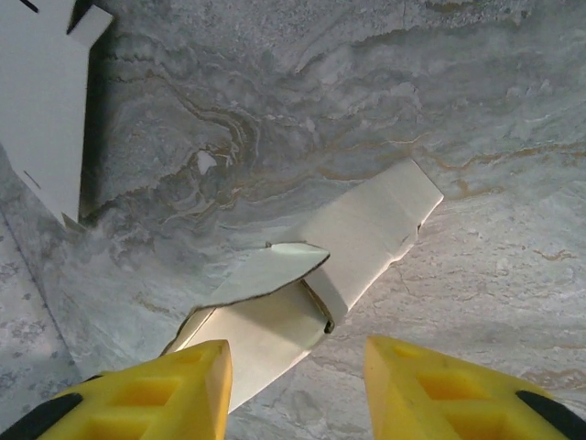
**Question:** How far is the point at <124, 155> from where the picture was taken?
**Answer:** about 35.4 cm

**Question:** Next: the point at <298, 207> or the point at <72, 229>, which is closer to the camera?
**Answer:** the point at <298, 207>

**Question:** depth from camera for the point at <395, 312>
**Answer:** about 22.5 cm

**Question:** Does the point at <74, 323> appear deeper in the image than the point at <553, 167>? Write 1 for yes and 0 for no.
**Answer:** 1

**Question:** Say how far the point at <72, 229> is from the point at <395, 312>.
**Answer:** about 43.7 cm

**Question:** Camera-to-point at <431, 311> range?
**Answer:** about 21.0 cm

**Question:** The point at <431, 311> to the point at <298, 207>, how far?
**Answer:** about 10.6 cm

